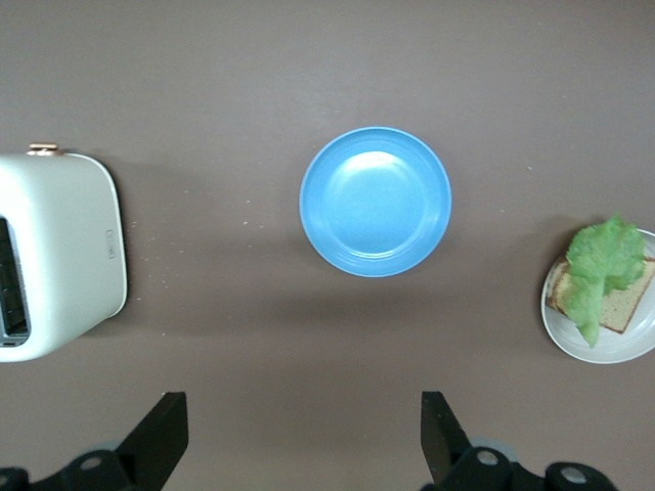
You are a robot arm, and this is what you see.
<question>The gripper needs to line up with the blue plate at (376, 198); what side-to-side move does that take?</question>
<answer>Right 7.1 centimetres.</answer>
<question>To grab the white toaster, do I steer left or right?</question>
<answer>Left.</answer>
<question>From the hand camera, give the white toaster's vertical offset from the gripper centerline.</question>
<answer>Up 3.2 centimetres.</answer>
<question>How far back from the lens is the white toaster?</question>
<answer>Around 43.0 centimetres.</answer>
<question>In this wrist-cam shot, should you move up or down to point straight at the blue plate?</question>
<answer>Up.</answer>
<question>Advance the TCP 30 centimetres along its approach direction: would it remain short of the blue plate? Reply YES or NO.</question>
<answer>YES.</answer>
